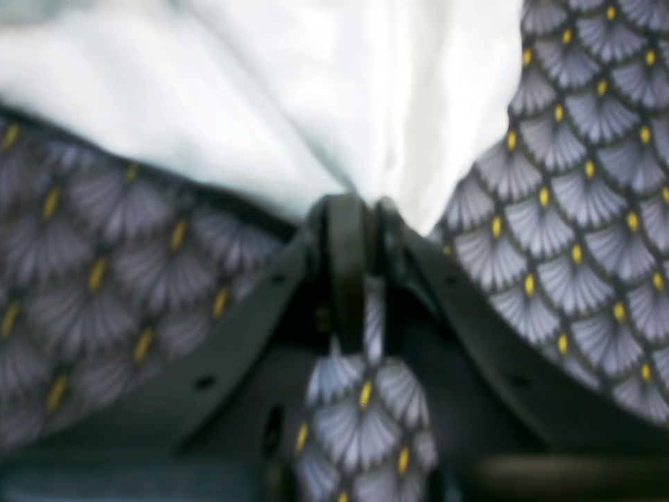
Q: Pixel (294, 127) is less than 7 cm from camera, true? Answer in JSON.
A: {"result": false}
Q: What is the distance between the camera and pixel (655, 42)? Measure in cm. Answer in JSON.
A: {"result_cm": 16.7}
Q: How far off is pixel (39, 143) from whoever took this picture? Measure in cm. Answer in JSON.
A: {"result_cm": 13.2}
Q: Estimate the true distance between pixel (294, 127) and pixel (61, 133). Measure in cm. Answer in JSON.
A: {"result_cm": 7.3}
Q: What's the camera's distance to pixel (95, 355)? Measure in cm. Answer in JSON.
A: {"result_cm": 12.8}
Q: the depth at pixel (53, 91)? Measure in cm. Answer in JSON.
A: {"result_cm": 12.5}
